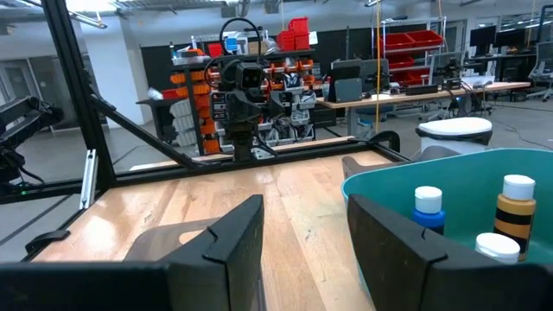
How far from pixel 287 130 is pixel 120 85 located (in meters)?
3.576

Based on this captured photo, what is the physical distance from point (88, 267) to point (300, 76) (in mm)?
2387

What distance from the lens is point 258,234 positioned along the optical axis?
0.299ft

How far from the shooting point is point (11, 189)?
2.242ft

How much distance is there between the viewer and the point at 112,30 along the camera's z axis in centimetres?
442.1

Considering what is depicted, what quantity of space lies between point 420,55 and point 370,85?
9.038 ft

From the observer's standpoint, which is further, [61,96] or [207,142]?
[61,96]

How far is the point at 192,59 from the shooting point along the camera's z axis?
2.520 m

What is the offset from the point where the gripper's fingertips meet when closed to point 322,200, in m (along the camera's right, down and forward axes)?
(0.076, 0.065, 0.428)

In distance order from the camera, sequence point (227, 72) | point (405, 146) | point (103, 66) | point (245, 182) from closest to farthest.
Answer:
point (227, 72) → point (245, 182) → point (405, 146) → point (103, 66)

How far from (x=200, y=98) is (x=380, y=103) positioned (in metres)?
1.631

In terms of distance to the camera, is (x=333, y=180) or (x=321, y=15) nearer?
(x=333, y=180)

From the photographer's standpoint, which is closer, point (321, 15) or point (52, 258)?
point (52, 258)

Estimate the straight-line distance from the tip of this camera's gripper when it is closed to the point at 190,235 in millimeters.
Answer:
271

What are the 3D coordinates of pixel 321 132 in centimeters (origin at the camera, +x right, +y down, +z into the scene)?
(68.1, -38.7, 432.6)

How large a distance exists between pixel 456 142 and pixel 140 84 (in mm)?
4633

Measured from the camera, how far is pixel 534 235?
13.82 inches

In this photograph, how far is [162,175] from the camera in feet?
2.411

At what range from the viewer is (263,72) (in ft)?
1.946

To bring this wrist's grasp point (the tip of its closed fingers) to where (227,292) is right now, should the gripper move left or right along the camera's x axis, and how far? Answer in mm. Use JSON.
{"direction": "left", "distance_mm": 21}

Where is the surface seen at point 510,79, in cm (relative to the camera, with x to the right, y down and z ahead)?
(373.6, -126.3, 443.1)

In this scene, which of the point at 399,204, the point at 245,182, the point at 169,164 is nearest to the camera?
the point at 399,204

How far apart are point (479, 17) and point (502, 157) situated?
231.27 inches

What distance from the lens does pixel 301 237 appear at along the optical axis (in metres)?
0.428

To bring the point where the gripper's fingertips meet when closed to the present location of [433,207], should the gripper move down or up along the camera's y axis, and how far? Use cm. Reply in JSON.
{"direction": "down", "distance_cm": 3.6}

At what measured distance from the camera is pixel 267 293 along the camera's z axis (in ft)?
1.070

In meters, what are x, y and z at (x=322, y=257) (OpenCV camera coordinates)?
(0.061, 0.135, 0.378)
